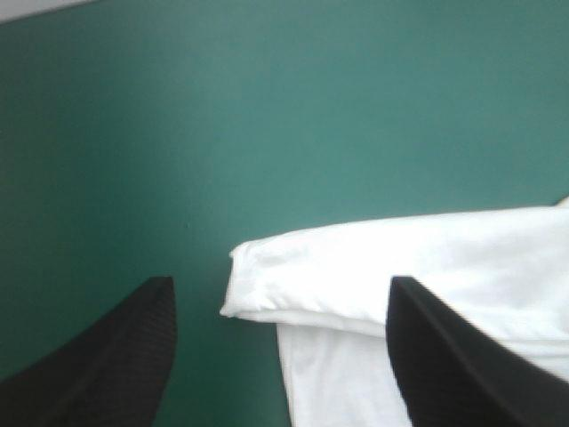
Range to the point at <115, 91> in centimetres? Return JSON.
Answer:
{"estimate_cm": 32.8}
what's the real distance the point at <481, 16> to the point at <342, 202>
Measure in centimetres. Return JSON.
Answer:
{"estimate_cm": 19.3}
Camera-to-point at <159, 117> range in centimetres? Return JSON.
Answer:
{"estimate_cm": 32.5}
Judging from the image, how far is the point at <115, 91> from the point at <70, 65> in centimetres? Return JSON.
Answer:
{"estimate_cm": 3.9}
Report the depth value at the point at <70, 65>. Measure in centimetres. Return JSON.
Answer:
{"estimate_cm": 33.1}
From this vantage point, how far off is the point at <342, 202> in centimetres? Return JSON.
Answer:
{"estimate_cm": 31.7}
